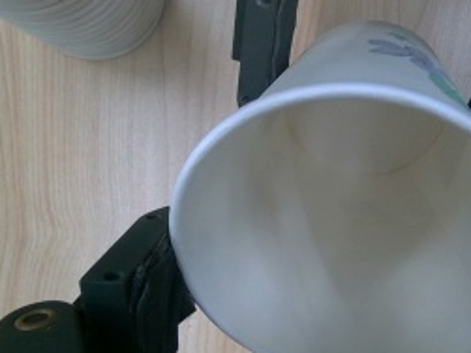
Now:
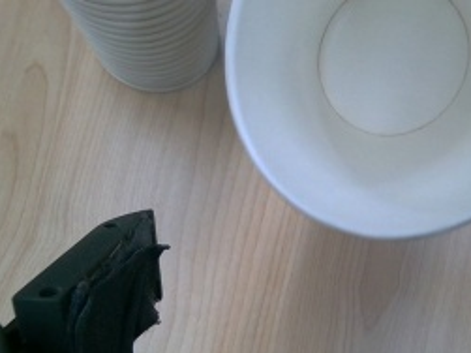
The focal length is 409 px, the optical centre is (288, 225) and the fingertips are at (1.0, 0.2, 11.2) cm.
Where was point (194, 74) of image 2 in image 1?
[144, 30]
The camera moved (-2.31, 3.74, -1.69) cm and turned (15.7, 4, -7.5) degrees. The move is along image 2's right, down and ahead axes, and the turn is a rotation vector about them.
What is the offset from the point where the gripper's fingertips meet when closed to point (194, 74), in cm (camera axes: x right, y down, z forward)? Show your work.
In image 1: (144, 30)
Lens distortion: small
Corrected for the turn = (144, 30) rotated by (-15.7, -4, 7.5) degrees = (144, 134)
Parallax in y = 134 - 74 = 60 px
Pixels from centre = 134 - 225 = -91 px
Depth = (focal length * move down - pixels from centre * move ahead) / parallax = (409 * 3.74 - (-91) * (-1.69)) / 60 = (1529.66 - 153.79) / 60 = 1375.87 / 60 = 22.9 cm
Right of the camera = (x - centre x) * depth / focal length = (194 - 288) * 22.9 / 409 = -5.3 cm
Down from the camera = (y - centre y) * depth / focal length = (74 - 225) * 22.9 / 409 = -8.5 cm
Offset = (right, down, depth) - fingertips = (-5.3, -8.5, 22.9) - (1.0, 0.2, 11.2) = (-6.3, -8.7, 11.7) cm
Would closing now pinch that exact spot? no
